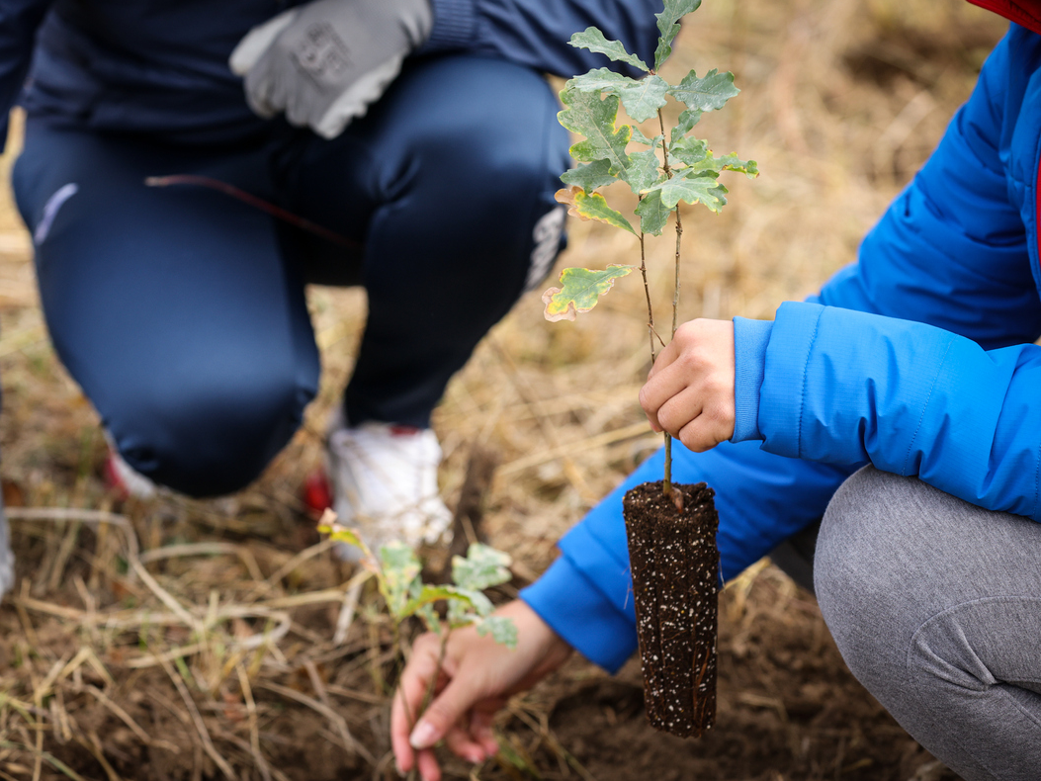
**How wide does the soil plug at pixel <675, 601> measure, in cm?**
About 5.1 centimetres.

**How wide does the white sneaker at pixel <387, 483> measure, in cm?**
About 11.2 centimetres.

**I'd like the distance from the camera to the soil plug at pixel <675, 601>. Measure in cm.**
About 91.7 centimetres.

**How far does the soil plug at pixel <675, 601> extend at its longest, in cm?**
About 15.7 centimetres.

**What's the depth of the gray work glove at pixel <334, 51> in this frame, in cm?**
About 122.1 centimetres.

